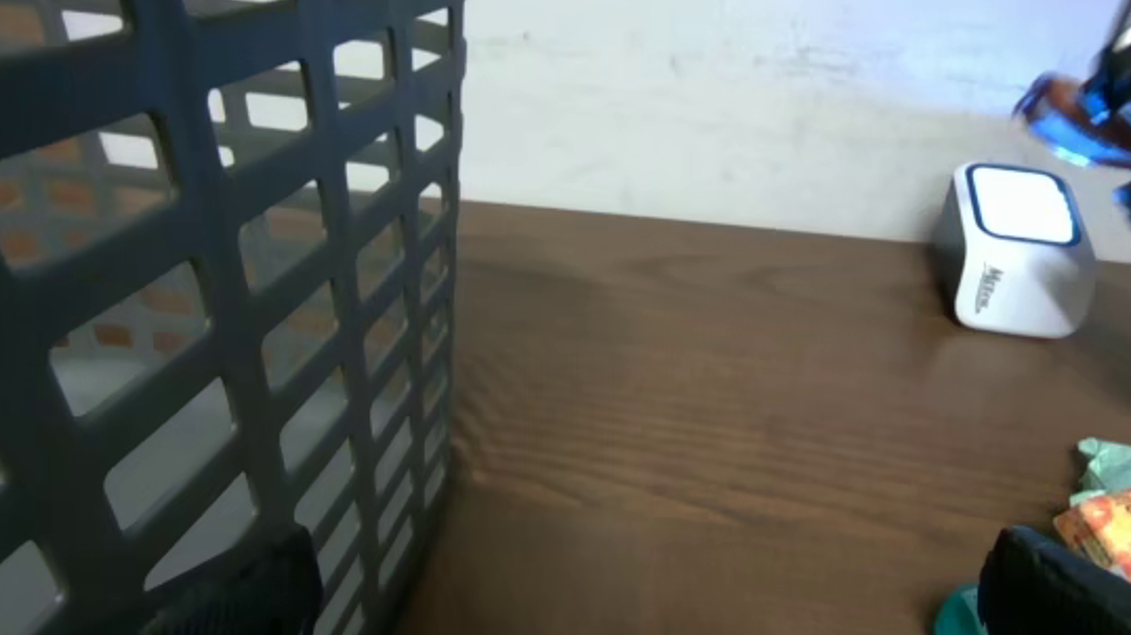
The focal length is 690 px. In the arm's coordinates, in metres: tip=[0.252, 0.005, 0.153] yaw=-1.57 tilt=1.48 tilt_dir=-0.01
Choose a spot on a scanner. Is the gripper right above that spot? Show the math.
Scanner: pixel (1014, 251)
Where the gripper would land: below the image
Offset right in the image ~ 0.255 m
Offset up in the image ~ 0.351 m
Image right, in the arm's axes = (cos(yaw), sin(yaw)) = (cos(-1.57), sin(-1.57)) = (0.001, -1.000)
Image up, in the arm's axes = (-sin(yaw), cos(yaw)) = (1.000, 0.001)
Move = offset right * image right + offset up * image up = 0.255 * (0.001, -1.000) + 0.351 * (1.000, 0.001) = (0.351, -0.255) m
Target = tip + move = (0.252, 0.005) + (0.351, -0.255) = (0.603, -0.250) m
Distance to move = sqrt(0.351**2 + (-0.255)**2) = 0.434 m
Lined up (within 0.02 m)? 0.434 >= 0.02, so no
